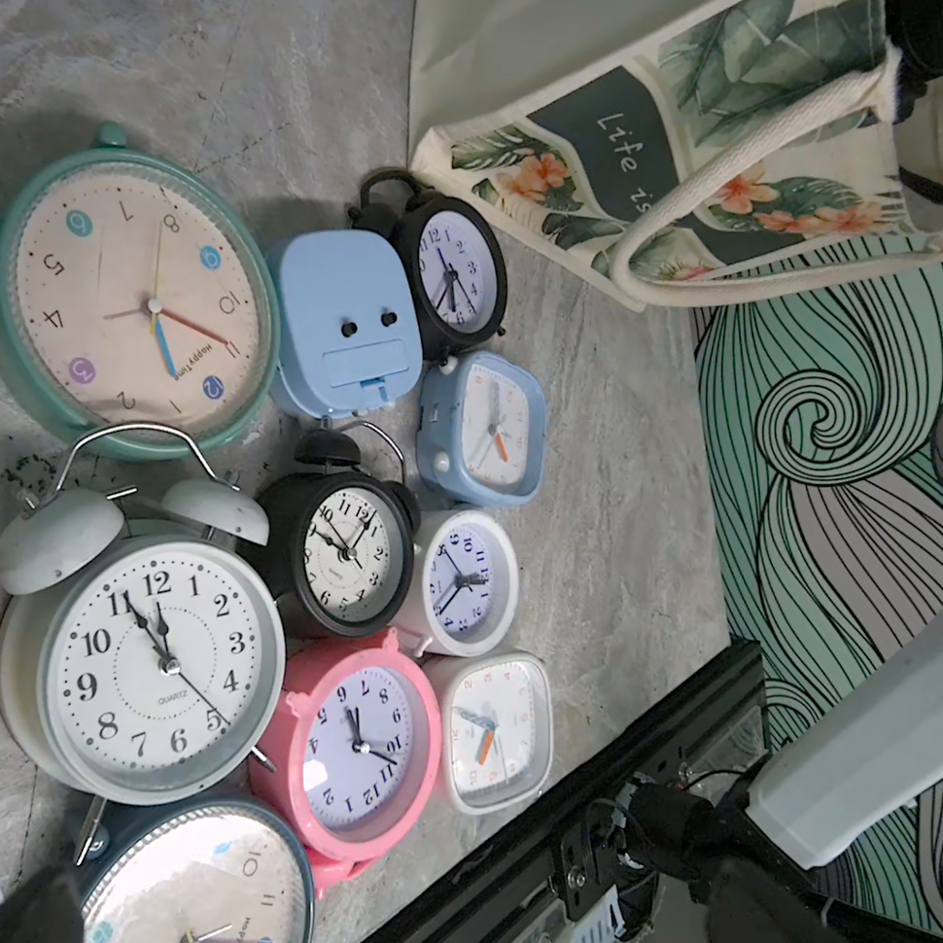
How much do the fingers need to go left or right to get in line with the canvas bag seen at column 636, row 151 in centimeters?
right 14.1 cm
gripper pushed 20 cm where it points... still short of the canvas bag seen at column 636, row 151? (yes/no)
yes
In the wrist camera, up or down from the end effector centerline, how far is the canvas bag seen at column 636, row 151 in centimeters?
up 9.3 cm
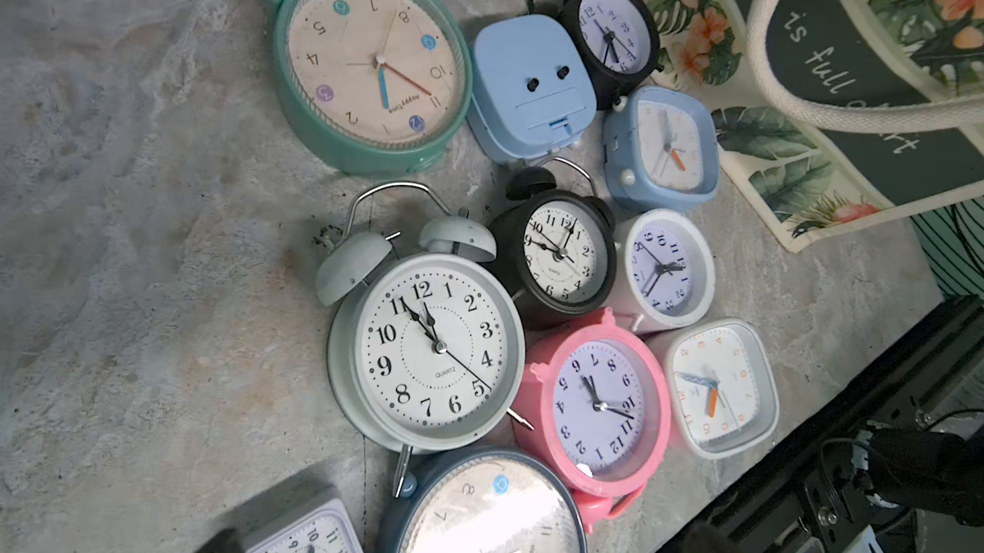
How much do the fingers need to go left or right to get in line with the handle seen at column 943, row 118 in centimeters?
right 29.4 cm
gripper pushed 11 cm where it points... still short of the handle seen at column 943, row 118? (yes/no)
yes
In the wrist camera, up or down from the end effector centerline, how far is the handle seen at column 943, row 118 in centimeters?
up 4.9 cm
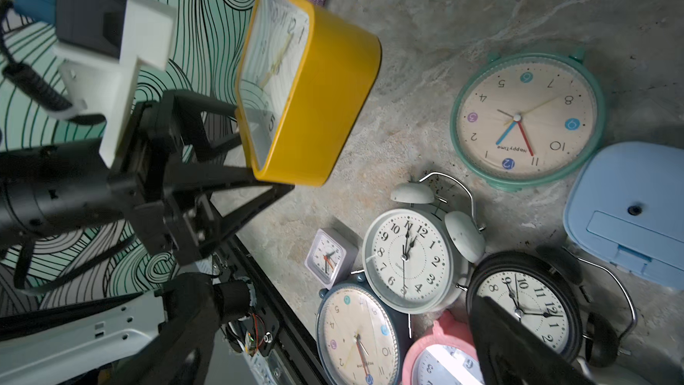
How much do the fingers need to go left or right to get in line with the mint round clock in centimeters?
right 17.9 cm
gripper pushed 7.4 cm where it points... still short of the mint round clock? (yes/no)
yes
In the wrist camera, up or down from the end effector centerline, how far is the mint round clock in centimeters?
up 1.2 cm
